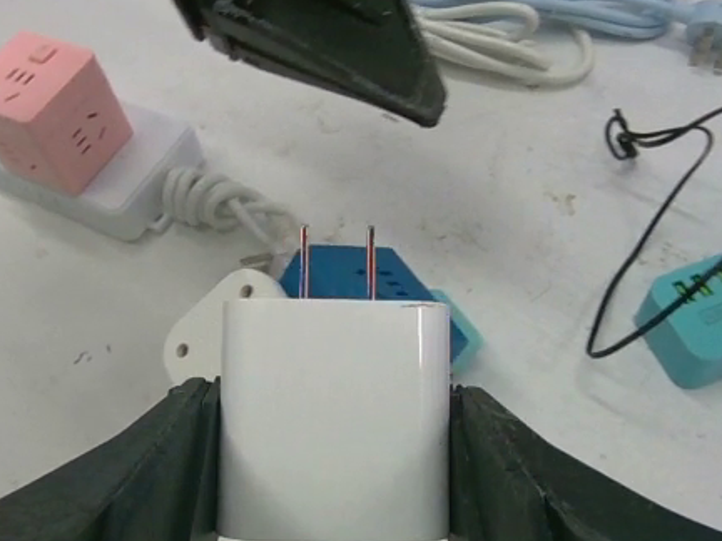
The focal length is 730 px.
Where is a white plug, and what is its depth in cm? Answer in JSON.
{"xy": [336, 416], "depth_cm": 12.3}
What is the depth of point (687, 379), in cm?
34.3
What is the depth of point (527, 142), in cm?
44.2
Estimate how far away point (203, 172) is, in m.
0.421
